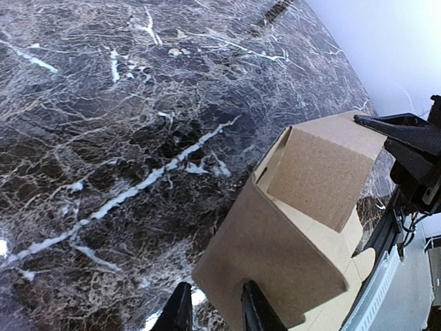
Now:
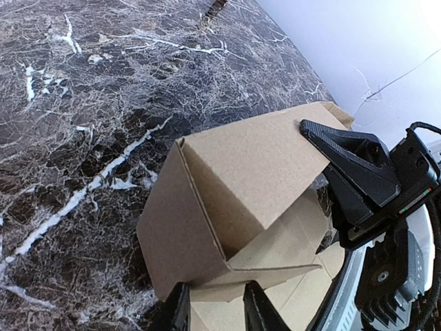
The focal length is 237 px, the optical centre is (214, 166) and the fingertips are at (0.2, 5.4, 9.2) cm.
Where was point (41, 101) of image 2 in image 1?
[126, 83]
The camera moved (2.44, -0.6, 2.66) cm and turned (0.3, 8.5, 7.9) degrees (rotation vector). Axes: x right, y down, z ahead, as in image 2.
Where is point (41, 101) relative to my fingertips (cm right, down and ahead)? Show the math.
Match in image 1: (126, 83)
Lens distortion: too large to triangulate
Depth ≈ 14.9 cm
Right of the camera ≈ -13.8 cm
Down from the camera ≈ -5.2 cm
From the fingertips = (right, down, depth) - fingertips = (-13.8, -5.2, 14.9) - (0.2, 5.4, 9.2) = (-14.0, -10.6, 5.7) cm
Would the fingertips close on that exact spot? no
